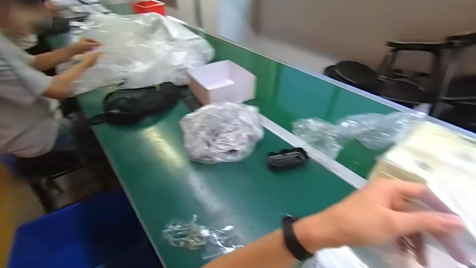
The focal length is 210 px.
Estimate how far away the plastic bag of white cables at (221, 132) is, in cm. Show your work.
Edges: (182, 132), (264, 132)
Actual span ≈ 23.4 cm
Span in the image = 264 - 182 = 82 px
Distance = focal length * actual span / span in the image = 210 * 23.4 / 82 = 59.9 cm
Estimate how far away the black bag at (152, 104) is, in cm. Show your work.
Edges: (88, 120), (200, 104)
Actual span ≈ 43.1 cm
Span in the image = sqrt((200 - 88)^2 + (120 - 104)^2) = 113 px
Distance = focal length * actual span / span in the image = 210 * 43.1 / 113 = 80.1 cm
